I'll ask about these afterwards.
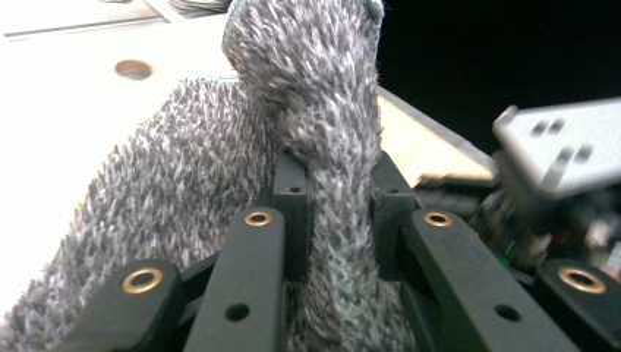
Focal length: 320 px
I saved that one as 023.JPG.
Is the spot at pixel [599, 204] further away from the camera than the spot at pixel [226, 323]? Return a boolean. True
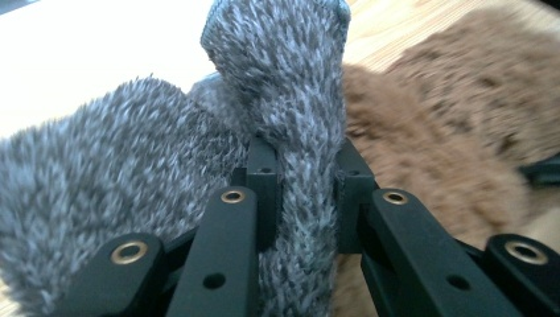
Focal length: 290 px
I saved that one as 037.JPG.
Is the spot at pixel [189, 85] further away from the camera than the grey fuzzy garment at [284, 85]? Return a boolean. True
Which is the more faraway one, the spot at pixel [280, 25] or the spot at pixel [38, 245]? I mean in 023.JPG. The spot at pixel [38, 245].
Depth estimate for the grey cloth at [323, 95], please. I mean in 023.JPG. About 9 centimetres.
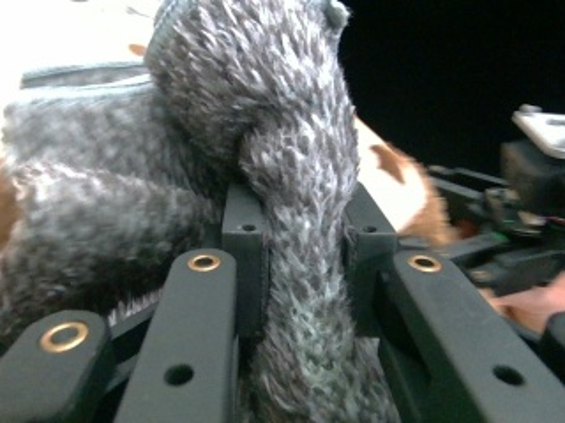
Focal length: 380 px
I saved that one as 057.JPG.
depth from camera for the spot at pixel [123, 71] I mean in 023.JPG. About 37 centimetres.
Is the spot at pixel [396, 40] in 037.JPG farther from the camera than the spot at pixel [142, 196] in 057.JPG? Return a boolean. True
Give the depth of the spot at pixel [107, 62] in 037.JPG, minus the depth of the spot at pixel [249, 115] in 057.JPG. 19 centimetres.
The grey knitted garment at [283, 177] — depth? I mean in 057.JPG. About 9 centimetres.
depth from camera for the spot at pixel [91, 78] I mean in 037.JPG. About 27 centimetres.
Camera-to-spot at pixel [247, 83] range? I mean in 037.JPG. About 10 centimetres.
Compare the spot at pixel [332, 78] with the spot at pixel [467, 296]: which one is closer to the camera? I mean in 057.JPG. The spot at pixel [467, 296].
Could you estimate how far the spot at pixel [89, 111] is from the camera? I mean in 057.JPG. About 10 centimetres.
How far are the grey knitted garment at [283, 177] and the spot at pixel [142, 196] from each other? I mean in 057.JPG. About 4 centimetres.
